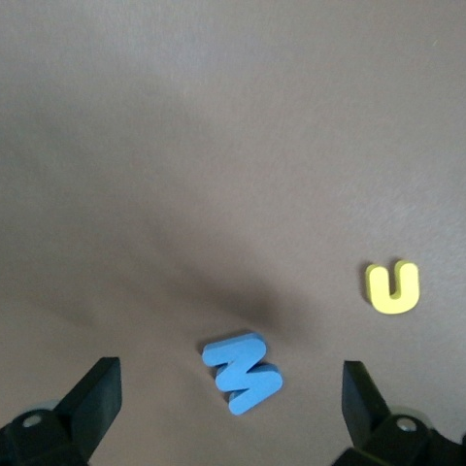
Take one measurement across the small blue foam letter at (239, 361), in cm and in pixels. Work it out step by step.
Real size ≈ 3.6 cm
Edge pixels: (227, 338), (260, 401)
Size in pixels = √((260 − 227)² + (401 − 338)²) = 71 px
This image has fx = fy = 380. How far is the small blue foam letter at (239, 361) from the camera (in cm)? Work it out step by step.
Distance from the camera = focal length × real size ÷ size in pixels = 380 × 3.6 ÷ 71 = 19.3 cm
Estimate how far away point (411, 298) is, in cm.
18.2
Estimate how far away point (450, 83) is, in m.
0.173
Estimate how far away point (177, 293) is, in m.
0.189
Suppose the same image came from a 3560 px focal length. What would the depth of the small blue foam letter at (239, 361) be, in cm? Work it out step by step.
Distance from the camera = focal length × real size ÷ size in pixels = 3560 × 3.6 ÷ 71 = 180.5 cm
